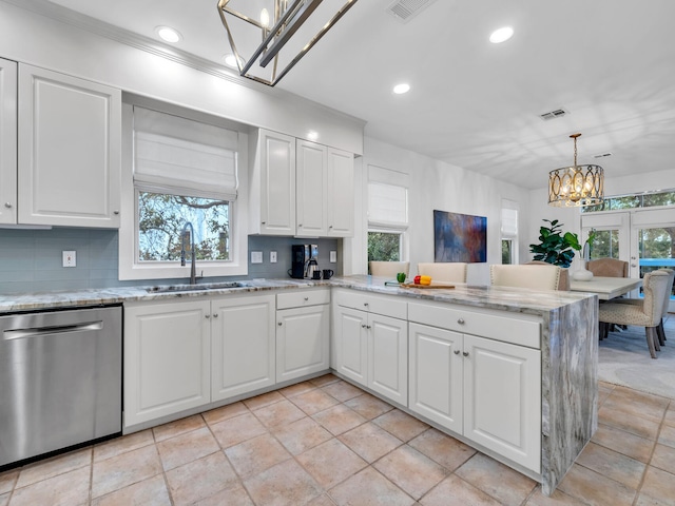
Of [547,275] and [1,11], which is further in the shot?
[547,275]

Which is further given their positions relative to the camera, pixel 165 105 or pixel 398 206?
pixel 398 206

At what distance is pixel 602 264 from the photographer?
5.04m

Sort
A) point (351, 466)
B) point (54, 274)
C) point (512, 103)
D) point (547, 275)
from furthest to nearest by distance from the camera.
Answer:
point (512, 103) → point (547, 275) → point (54, 274) → point (351, 466)

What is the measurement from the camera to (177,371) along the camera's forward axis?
2.20 meters

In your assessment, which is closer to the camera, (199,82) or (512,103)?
(199,82)

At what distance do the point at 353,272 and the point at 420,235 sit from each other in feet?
4.88

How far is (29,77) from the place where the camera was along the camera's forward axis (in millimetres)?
1902

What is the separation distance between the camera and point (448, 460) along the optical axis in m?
1.79

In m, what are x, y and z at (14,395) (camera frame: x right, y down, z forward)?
(-1.72, 0.76, 1.71)

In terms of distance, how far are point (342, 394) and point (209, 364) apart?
107cm

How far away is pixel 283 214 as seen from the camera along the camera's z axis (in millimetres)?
2977

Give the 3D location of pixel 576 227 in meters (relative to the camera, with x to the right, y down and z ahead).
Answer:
(5.03, -0.54, 6.75)

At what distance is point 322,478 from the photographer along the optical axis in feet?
5.45

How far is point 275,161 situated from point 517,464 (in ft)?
9.05

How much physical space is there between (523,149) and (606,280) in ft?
6.76

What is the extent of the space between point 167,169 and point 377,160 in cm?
250

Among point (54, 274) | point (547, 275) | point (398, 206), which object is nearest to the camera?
point (54, 274)

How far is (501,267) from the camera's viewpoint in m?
3.01

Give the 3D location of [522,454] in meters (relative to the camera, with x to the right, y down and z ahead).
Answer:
(0.93, 1.01, 1.61)

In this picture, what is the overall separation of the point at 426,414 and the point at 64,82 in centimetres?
312

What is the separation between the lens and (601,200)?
414 cm

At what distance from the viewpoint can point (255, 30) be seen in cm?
217
